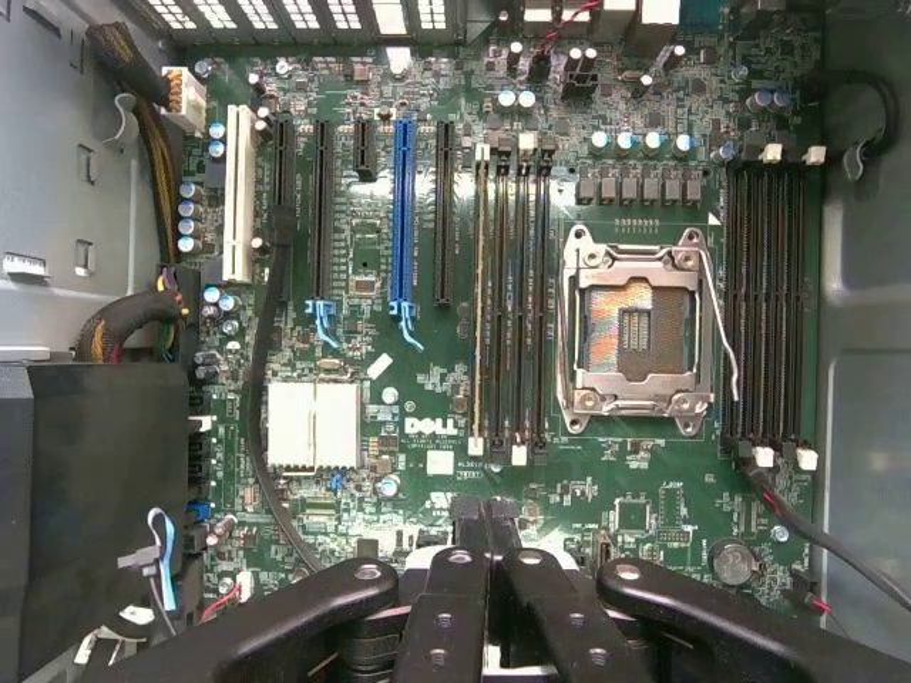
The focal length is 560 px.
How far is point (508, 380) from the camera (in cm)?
27.7
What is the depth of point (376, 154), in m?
0.283
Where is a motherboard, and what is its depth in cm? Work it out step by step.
Position in the image: (520, 320)
Edges: (202, 311), (817, 311)
Size in the image = 817 - 202 = 615 px
Real size ≈ 30.4 cm
Distance = focal length * real size / size in the image = 560 * 30.4 / 615 = 27.7 cm
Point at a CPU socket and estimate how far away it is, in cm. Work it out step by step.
Position in the image: (634, 312)
Edges: (634, 414), (638, 245)
Size in the image = sqrt((638 - 634)^2 + (414 - 245)^2) = 169 px
Real size ≈ 8.3 cm
Distance = focal length * real size / size in the image = 560 * 8.3 / 169 = 27.5 cm
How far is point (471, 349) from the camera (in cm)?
28.0
